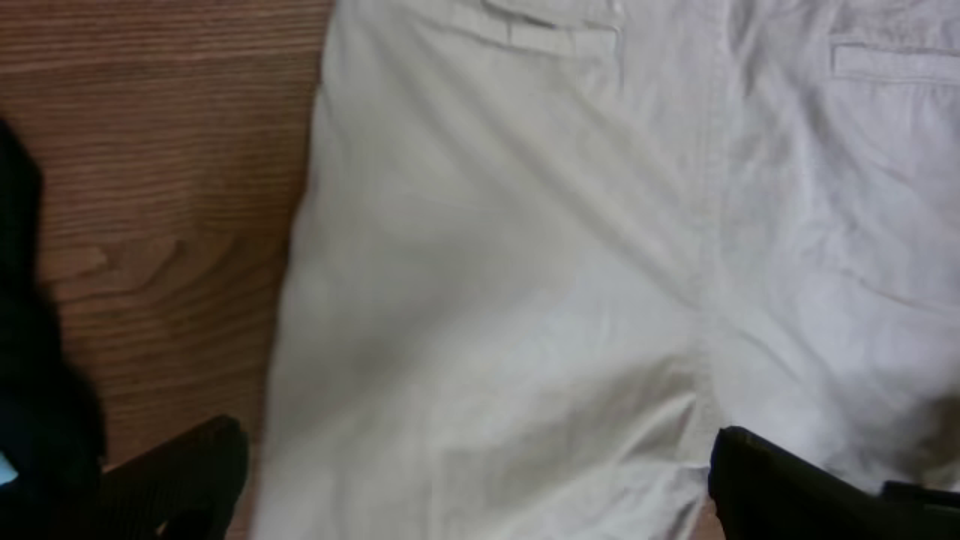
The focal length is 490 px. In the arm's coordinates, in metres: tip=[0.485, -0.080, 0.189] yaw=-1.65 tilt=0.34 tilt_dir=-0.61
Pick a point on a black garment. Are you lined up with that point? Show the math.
Black garment: pixel (51, 422)
Going straight down, the gripper lands at: (421, 274)
Offset right in the picture ≈ -0.185 m
Offset up in the picture ≈ -0.067 m
Picture right, in the arm's axes = (cos(yaw), sin(yaw)) = (cos(-1.65), sin(-1.65)) = (-0.079, -0.997)
Picture up, in the arm's axes = (-sin(yaw), cos(yaw)) = (0.997, -0.079)
Move = offset right * picture right + offset up * picture up = -0.185 * (-0.079, -0.997) + (-0.067) * (0.997, -0.079) = (-0.052, 0.190) m
Target = tip + move = (0.485, -0.080) + (-0.052, 0.190) = (0.433, 0.110) m
Distance to move = sqrt((-0.052)^2 + 0.190^2) = 0.197 m
Lined up (within 0.02 m)? 0.197 >= 0.02, so no
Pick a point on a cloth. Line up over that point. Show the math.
Cloth: pixel (624, 257)
Going straight down, the gripper lands at: (421, 274)
Offset right in the picture ≈ 0.125 m
Offset up in the picture ≈ 0.009 m
Picture right, in the arm's axes = (cos(yaw), sin(yaw)) = (cos(-1.65), sin(-1.65)) = (-0.079, -0.997)
Picture up, in the arm's axes = (-sin(yaw), cos(yaw)) = (0.997, -0.079)
Move = offset right * picture right + offset up * picture up = 0.125 * (-0.079, -0.997) + 0.009 * (0.997, -0.079) = (-0.001, -0.125) m
Target = tip + move = (0.485, -0.080) + (-0.001, -0.125) = (0.484, -0.205) m
Distance to move = sqrt((-0.001)^2 + (-0.125)^2) = 0.125 m
Lined up to begin with (within 0.02 m)? 0.125 >= 0.02, so no
